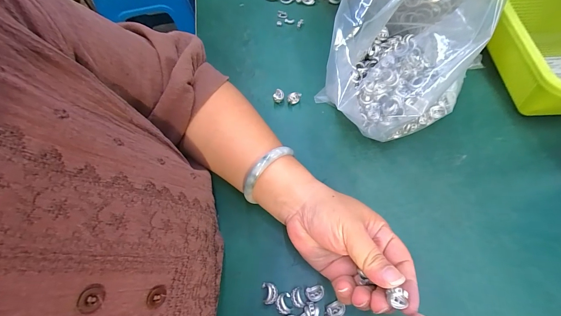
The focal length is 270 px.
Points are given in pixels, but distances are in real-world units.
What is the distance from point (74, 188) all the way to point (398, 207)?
11.26 inches

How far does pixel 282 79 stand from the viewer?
1.272ft

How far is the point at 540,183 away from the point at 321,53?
318 millimetres

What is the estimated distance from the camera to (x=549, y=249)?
10.37 inches

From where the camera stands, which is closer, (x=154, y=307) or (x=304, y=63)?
(x=154, y=307)

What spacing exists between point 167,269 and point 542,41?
562 millimetres

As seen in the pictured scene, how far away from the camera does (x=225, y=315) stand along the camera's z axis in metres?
0.256

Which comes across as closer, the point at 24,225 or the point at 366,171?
the point at 24,225

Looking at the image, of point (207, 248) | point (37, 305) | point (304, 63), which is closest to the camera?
point (37, 305)

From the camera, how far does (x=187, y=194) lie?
22.0 centimetres

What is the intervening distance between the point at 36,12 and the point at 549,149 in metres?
0.497

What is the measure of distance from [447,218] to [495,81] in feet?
0.726

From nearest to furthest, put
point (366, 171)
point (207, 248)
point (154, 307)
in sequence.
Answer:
1. point (154, 307)
2. point (207, 248)
3. point (366, 171)

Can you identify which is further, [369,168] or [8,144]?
[369,168]

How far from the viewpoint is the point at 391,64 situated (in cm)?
30.9

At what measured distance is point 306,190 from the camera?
23.7cm

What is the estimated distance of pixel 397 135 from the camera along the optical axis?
0.307m

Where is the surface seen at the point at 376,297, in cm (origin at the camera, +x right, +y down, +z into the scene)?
(7.1, 10.3, 19.3)

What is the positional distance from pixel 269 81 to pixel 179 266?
272 millimetres

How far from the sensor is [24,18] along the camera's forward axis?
0.156m

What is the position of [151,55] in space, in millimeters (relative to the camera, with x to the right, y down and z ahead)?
(-116, -93, 253)

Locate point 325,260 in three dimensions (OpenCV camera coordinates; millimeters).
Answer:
(40, 90, 233)

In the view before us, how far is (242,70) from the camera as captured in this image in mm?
395
